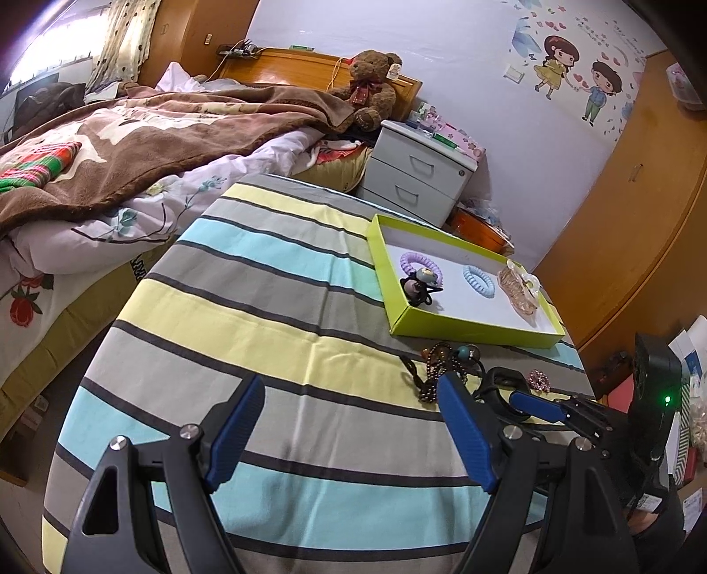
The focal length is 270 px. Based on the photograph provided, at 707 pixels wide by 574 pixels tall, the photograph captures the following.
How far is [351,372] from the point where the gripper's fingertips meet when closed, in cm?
6.0

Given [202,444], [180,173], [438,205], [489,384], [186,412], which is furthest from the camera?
[438,205]

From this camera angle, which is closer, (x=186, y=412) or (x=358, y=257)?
(x=186, y=412)

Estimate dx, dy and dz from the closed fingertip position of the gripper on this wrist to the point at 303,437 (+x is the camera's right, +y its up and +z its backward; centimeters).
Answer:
(-2.7, -4.5, -1.6)

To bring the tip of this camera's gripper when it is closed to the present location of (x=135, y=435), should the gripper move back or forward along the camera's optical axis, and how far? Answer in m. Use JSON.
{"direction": "back", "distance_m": 0.025}

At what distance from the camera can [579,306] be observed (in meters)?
0.72

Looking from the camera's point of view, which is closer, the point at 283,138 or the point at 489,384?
the point at 489,384

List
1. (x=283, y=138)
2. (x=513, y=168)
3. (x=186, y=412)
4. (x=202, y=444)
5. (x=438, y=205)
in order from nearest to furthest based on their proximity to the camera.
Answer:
(x=202, y=444) → (x=186, y=412) → (x=283, y=138) → (x=438, y=205) → (x=513, y=168)

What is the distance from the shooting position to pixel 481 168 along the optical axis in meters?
1.18

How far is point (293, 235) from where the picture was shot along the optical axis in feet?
0.91

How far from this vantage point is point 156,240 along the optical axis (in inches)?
14.09

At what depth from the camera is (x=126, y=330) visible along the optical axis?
143 millimetres

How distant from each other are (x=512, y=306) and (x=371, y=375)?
10.55 inches

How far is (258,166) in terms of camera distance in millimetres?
512

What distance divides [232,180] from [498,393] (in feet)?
1.76

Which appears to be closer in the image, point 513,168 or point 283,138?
point 283,138

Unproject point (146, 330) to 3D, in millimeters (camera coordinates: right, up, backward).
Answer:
(-142, -18, -151)

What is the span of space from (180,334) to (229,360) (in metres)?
0.04

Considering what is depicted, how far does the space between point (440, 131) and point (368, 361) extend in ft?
4.14

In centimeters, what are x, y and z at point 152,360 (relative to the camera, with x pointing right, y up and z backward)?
(-12.7, -3.7, -13.9)

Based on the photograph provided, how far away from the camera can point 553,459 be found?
58mm

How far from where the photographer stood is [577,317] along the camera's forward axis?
0.71 meters

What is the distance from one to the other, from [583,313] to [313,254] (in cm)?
94.9

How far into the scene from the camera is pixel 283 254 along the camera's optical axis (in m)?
0.25

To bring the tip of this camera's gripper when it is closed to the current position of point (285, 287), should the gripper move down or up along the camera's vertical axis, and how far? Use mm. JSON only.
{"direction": "up", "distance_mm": 49}

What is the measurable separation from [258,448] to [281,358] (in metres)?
0.06

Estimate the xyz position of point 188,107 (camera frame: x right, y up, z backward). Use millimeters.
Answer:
(-676, 826, -763)
